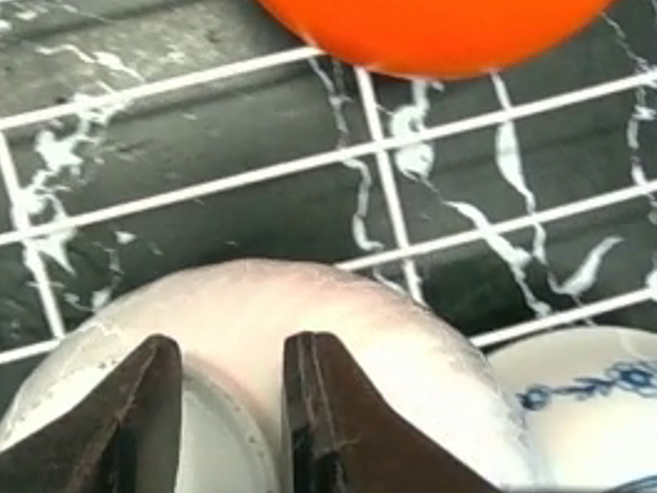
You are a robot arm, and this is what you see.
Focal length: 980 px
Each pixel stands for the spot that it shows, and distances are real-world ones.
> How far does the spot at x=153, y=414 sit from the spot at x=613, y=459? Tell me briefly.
Around 106 mm, point to point.
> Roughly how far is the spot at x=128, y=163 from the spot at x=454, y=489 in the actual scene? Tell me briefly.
201 mm or so.
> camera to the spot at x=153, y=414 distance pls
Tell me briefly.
Approximately 124 mm.
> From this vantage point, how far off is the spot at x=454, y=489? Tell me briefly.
85 mm.
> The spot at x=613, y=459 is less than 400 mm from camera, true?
Yes.
